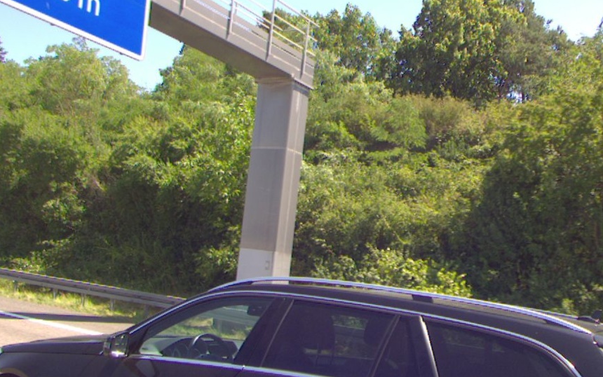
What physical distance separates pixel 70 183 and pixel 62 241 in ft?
7.31

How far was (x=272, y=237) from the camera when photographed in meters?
18.9

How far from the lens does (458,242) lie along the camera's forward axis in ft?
61.5

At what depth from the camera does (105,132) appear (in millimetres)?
35017

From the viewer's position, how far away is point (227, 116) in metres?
21.1

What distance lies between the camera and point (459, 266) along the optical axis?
18.0 meters

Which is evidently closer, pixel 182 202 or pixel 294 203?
pixel 294 203

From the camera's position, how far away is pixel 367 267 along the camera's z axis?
63.8 ft

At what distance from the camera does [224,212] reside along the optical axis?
2185 cm

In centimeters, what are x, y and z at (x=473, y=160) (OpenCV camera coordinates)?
(603, -95, 2413)

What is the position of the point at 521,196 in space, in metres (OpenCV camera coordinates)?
(5.82, 0.19, 17.99)

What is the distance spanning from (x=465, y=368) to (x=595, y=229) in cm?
1544

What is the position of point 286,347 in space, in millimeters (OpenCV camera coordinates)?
(-74, 765, 3411)

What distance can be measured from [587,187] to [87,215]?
18.6 m

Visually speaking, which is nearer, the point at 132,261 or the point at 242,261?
the point at 242,261

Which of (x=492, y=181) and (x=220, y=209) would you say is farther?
(x=220, y=209)

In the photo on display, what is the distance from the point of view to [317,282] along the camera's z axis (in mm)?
19909

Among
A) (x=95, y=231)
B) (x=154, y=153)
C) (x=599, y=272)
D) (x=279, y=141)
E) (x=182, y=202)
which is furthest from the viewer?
(x=95, y=231)

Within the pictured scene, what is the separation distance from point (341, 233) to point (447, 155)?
20.7ft

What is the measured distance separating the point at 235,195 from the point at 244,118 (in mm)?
2562

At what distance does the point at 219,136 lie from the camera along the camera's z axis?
21488mm

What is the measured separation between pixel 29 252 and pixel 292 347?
26.9m

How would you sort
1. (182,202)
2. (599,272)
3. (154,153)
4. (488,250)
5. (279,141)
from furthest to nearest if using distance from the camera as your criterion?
(154,153), (182,202), (279,141), (488,250), (599,272)
